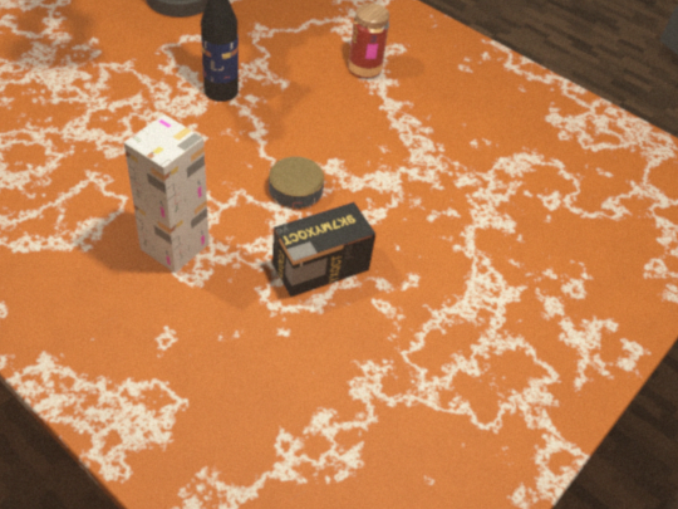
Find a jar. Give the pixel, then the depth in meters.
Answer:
(368,40), 1.332 meters

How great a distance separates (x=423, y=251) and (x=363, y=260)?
10.8 centimetres

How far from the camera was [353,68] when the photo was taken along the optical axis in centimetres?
138.7

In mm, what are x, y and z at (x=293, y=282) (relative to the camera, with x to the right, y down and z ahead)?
(-62, 37, 1045)

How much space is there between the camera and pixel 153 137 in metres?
0.955

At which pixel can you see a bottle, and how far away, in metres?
[220,39], 1.228 metres

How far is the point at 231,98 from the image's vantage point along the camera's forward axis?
4.353 ft

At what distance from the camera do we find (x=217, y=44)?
1234 mm

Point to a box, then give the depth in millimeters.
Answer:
[168,191], 960 millimeters

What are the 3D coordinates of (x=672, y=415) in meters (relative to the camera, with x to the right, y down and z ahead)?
(0.733, 0.354, 1.745)

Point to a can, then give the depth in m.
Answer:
(296, 182), 1.165 m

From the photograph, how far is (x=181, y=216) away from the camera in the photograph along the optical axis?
1.016 m

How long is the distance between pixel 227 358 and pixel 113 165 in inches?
15.74

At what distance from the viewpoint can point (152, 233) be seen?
1047mm

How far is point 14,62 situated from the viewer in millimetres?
1343

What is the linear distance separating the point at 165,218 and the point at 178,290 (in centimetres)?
11.5

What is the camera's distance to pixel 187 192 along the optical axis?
0.999 metres
